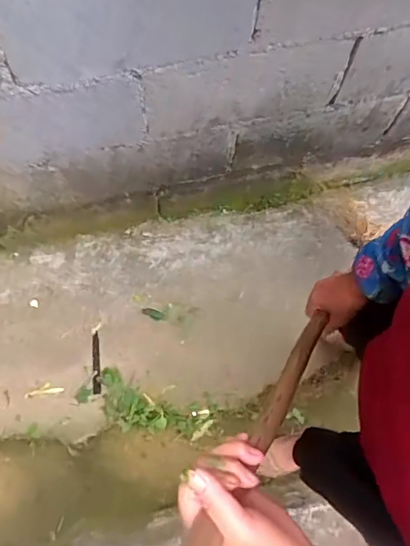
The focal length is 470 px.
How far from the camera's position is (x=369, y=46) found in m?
0.835

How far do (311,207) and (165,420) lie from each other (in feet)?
2.363

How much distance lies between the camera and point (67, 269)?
1300 mm

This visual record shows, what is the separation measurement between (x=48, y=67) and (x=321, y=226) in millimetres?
859

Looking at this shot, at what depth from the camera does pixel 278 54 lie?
805 mm

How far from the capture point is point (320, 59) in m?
0.839

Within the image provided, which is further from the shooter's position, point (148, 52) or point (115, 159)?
point (115, 159)

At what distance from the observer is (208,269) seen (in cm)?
133.7

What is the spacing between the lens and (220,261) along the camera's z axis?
134.2cm

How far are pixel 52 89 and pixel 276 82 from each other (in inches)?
15.82

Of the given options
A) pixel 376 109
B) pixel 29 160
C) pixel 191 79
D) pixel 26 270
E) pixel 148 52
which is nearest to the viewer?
pixel 148 52

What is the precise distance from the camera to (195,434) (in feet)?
3.945

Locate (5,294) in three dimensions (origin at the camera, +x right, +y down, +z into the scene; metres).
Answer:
(-0.545, 0.060, 1.268)

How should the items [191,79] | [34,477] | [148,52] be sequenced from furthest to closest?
1. [34,477]
2. [191,79]
3. [148,52]

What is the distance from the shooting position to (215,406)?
48.41 inches

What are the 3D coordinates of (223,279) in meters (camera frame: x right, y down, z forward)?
(0.052, 0.019, 1.332)

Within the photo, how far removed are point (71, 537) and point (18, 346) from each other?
1.607 feet

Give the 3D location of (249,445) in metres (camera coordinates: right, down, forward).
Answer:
(0.038, 0.147, 0.397)

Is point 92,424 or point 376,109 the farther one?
point 92,424

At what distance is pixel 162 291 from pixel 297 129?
21.94 inches

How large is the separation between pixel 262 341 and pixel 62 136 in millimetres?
732

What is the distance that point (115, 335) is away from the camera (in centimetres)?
127.3
